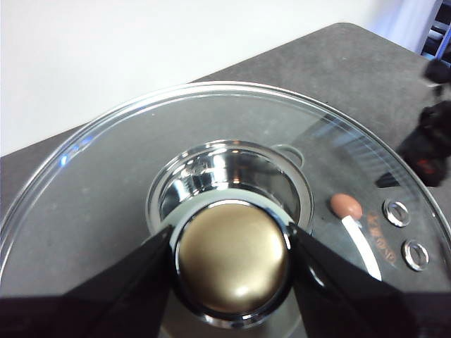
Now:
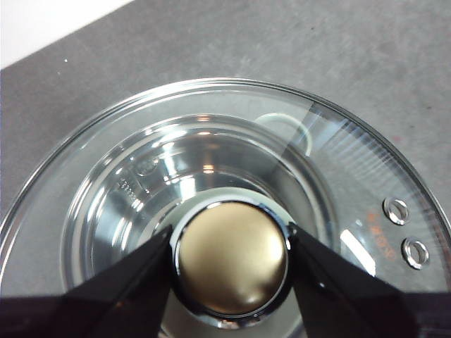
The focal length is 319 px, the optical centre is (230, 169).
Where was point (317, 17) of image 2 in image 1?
[332, 96]
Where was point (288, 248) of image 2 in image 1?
moved
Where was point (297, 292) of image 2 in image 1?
on the gripper
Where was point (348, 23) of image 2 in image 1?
[355, 101]
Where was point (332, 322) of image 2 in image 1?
on the gripper
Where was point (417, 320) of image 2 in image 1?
on the gripper
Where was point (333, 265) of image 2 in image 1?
on the gripper
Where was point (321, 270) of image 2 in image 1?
on the gripper
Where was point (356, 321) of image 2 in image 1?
on the gripper
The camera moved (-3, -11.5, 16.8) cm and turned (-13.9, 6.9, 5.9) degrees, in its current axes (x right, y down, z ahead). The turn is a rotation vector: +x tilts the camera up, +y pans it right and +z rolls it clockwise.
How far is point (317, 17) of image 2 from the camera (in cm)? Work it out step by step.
Same point in image 1: (332, 96)
Lens distortion: small
Without the rotation = (332, 96) rotated by (13.9, -6.9, -5.9) degrees = (286, 3)
Shift in x = 286 − 317 = -31 px
Pixels from centre = 286 − 230 = 56 px
Depth = (focal length × move right − pixels from centre × move ahead) / shift = (319 × (-3) − 56 × 16.8) / (-31) = (-957 − 940.8) / (-31) = -1897.8 / (-31) = 61.2 cm
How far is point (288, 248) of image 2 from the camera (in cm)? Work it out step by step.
Same point in image 1: it moved, so can't triangulate
Estimated depth ≈ 11.3 cm
